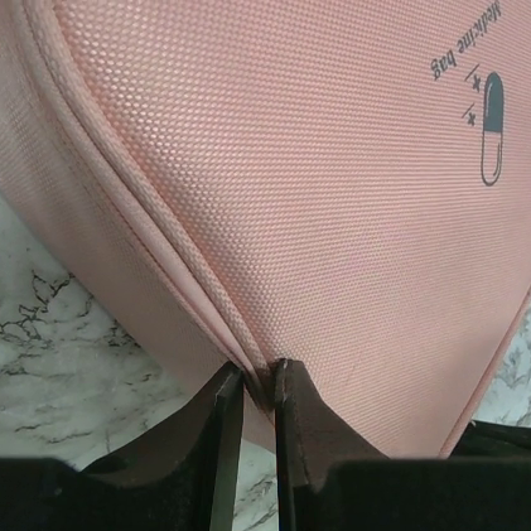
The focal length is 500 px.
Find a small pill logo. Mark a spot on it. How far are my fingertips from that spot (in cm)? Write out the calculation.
Where the fingertips would meet: pixel (259, 370), depth ≈ 14.9 cm
Small pill logo: pixel (493, 91), depth ≈ 19.8 cm
Ahead = object depth - fingertip depth = 19.8 - 14.9 = 4.9 cm
Right of the fingertips ≈ 9.2 cm
Down from the fingertips ≈ -10.6 cm
Straight-line distance = √(ahead² + right² + down²) = √(4.9² + 9.2² + (-10.6)²) = 14.9 cm
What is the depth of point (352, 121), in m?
0.149
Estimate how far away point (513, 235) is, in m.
0.227
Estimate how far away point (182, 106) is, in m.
0.114
